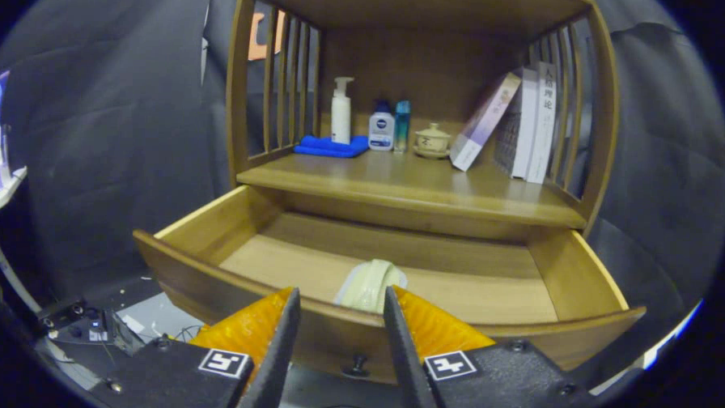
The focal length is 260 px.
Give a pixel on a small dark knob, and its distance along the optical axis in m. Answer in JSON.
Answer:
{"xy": [357, 366], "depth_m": 0.192}

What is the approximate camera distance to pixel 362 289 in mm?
293

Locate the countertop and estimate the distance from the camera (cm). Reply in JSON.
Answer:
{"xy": [388, 183], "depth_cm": 38.2}

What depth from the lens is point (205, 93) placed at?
972 millimetres

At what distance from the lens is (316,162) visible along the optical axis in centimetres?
48.5

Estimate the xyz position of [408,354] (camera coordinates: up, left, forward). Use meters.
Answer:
(-0.063, -0.018, 0.081)

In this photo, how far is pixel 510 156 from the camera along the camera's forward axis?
1.493 ft

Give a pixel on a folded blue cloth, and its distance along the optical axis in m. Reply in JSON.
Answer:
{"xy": [332, 146], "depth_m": 0.537}

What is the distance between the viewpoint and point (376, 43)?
0.541m

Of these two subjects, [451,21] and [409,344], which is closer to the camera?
[409,344]

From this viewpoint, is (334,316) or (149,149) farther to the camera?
(149,149)

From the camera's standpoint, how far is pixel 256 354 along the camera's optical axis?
0.078 m

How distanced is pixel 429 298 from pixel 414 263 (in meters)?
0.080

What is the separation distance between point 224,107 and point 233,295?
111.6cm

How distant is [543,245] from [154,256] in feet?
1.760

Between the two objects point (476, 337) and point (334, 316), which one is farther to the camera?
point (334, 316)

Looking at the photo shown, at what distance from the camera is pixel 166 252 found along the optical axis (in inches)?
8.03

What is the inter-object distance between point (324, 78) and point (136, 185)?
918 mm

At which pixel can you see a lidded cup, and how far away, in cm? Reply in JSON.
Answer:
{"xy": [433, 140], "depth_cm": 53.8}

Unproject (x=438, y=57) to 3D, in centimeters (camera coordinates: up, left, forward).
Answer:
(39.7, -18.9, 52.2)

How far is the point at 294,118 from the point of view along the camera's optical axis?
532 millimetres

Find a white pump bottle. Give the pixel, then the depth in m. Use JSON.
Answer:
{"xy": [341, 111], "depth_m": 0.562}
